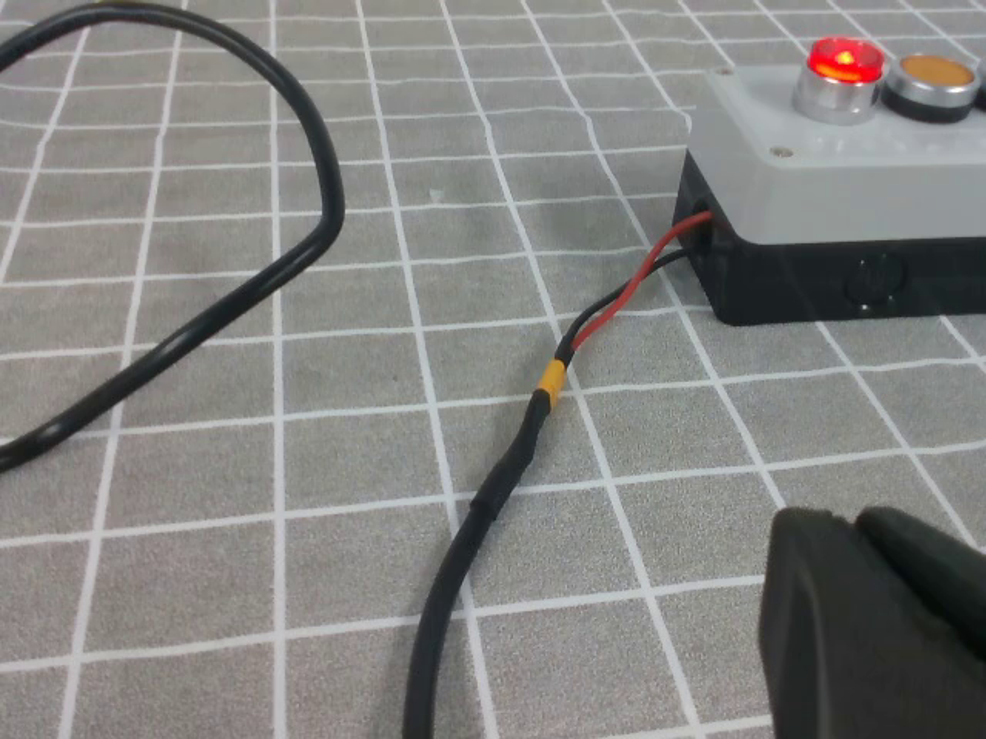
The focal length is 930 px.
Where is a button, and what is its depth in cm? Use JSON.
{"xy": [929, 88], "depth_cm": 31.1}
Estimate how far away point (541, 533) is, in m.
0.267
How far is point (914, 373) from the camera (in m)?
0.324
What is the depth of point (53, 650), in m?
0.236
